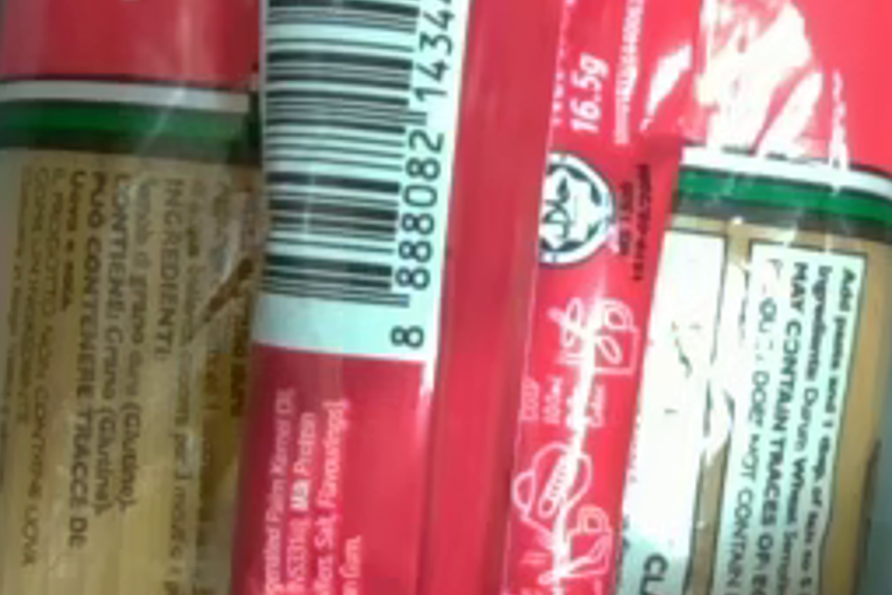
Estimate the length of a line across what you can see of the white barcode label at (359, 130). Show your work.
Actual size ≈ 1.5 cm
Edges: (260, 121), (455, 139)
Size in pixels = √((455 - 260)² + (139 - 121)²) = 196 px
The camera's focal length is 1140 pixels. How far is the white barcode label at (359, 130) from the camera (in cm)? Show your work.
Depth = focal length · actual size / size in pixels = 1140 · 1.5 / 196 = 8.7 cm
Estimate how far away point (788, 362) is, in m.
0.090
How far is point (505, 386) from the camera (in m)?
0.085
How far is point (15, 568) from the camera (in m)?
0.090
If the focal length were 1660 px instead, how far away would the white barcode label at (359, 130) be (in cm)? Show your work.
Depth = focal length · actual size / size in pixels = 1660 · 1.5 / 196 = 12.7 cm
